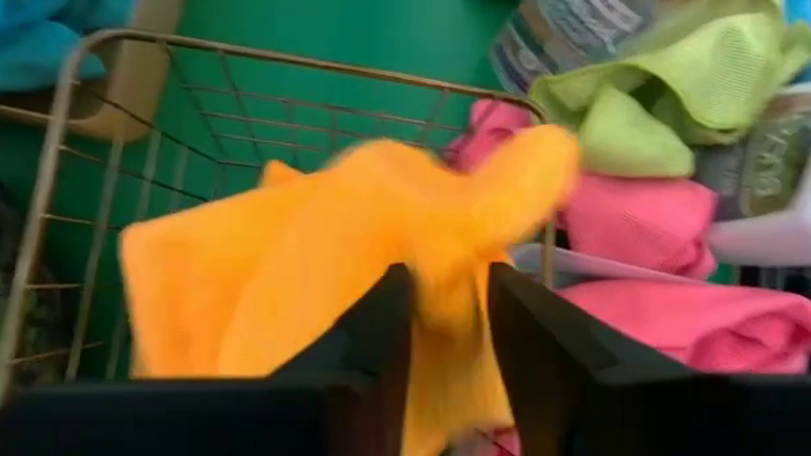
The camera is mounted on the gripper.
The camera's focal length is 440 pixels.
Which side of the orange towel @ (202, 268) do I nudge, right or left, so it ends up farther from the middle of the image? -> right
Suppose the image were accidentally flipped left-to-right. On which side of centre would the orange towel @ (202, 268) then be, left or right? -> right
